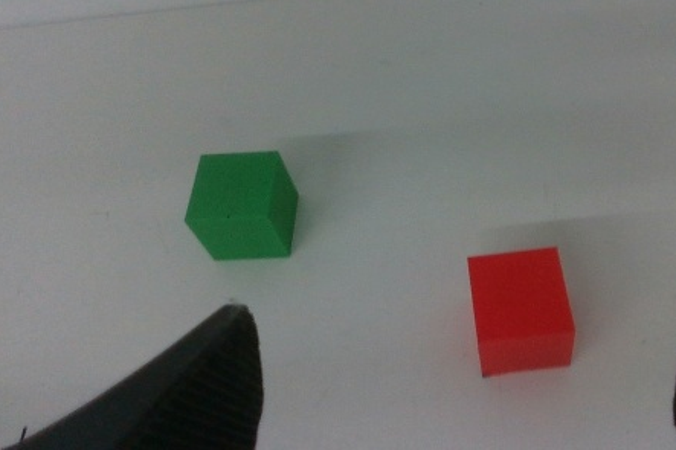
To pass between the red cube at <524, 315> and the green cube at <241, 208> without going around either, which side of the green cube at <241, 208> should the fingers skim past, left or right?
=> right
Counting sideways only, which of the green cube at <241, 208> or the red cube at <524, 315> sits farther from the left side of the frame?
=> the red cube
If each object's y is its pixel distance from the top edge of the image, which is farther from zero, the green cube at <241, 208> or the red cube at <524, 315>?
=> the red cube
